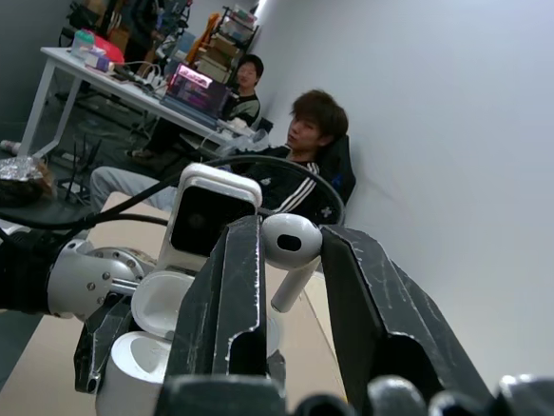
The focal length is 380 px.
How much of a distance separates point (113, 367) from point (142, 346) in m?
0.01

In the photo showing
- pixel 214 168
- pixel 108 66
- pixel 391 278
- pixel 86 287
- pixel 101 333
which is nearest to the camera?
pixel 391 278

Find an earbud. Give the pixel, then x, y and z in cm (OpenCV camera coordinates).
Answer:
(288, 247), at (0.3, 1.1, 10.1)

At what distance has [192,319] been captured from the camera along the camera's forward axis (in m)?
0.06

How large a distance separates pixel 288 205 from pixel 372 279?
1.22 meters

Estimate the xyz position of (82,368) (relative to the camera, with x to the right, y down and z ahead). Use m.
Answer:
(-0.071, 0.058, 0.133)

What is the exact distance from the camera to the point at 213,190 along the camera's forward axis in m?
0.19

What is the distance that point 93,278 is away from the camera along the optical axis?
0.25 m

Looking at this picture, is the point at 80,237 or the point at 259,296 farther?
the point at 80,237

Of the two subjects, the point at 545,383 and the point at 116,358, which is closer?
the point at 545,383

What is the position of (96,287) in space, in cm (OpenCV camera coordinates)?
(-12.1, 5.3, 24.7)

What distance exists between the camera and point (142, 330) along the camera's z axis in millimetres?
149

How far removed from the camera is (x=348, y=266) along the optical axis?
0.258 ft

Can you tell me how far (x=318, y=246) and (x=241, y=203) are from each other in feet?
0.32

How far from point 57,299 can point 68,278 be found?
0.02m

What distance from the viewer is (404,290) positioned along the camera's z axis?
0.225 feet

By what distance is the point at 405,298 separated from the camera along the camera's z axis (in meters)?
0.07

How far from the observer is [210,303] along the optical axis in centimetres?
6.4
